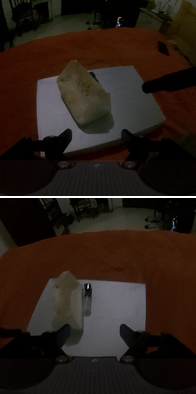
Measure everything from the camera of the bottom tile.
[request] Is it the board at (115, 306) or the point at (112, 349) that's closer to the camera?
[reply] Should be the point at (112, 349).
[request] Is it the point at (96, 256) or the point at (84, 213) that's closer to the camera?
[reply] Should be the point at (96, 256).
[request] Is it the point at (81, 300) or the point at (4, 275) that's closer to the camera?
[reply] Should be the point at (81, 300).
[request] Is it the point at (45, 241) or the point at (104, 211) that's closer to the camera?
[reply] Should be the point at (45, 241).
[request] What's the as-the-crow-flies distance from the board at (115, 306) to the point at (112, 349)? Round it.
[reply] About 11 cm apart.
